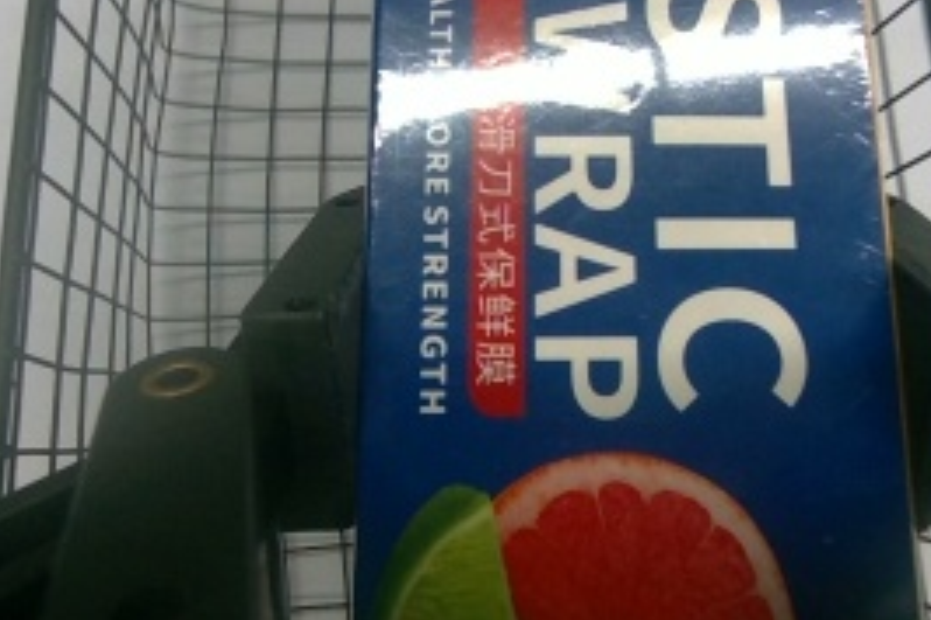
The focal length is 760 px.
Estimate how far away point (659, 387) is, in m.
0.062
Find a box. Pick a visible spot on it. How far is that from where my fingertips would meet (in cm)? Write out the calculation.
Where the fingertips would meet: at (590, 230), depth ≈ 10.8 cm
Box: at (635, 516), depth ≈ 6.0 cm
Ahead = object depth - fingertip depth = 6.0 - 10.8 = -4.8 cm
Right of the fingertips ≈ 0.1 cm
Down from the fingertips ≈ 2.5 cm
Straight-line distance = √(ahead² + right² + down²) = √((-4.8)² + 0.1² + 2.5²) = 5.4 cm
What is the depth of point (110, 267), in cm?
17.9
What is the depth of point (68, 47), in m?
0.187
